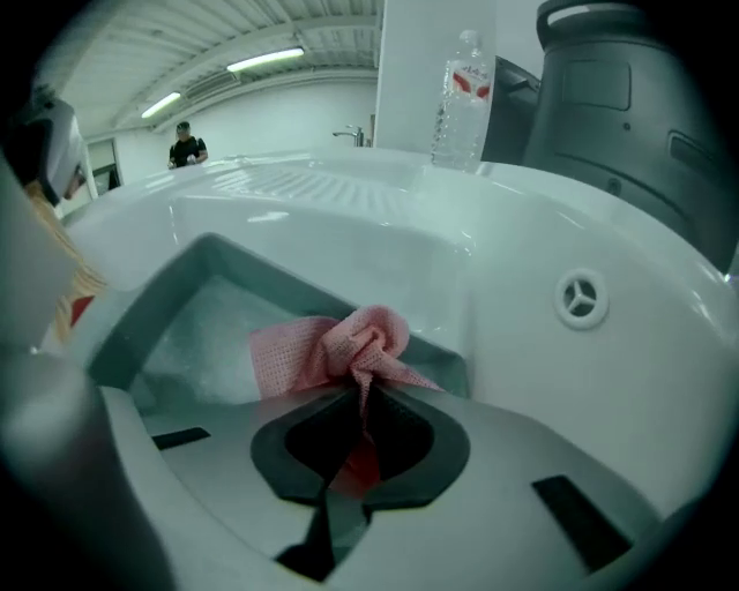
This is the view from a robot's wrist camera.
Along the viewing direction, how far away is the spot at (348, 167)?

9.8 inches

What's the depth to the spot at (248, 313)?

3.9 inches

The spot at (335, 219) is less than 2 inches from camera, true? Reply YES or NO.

NO

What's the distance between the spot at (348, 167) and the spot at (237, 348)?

11.5 inches

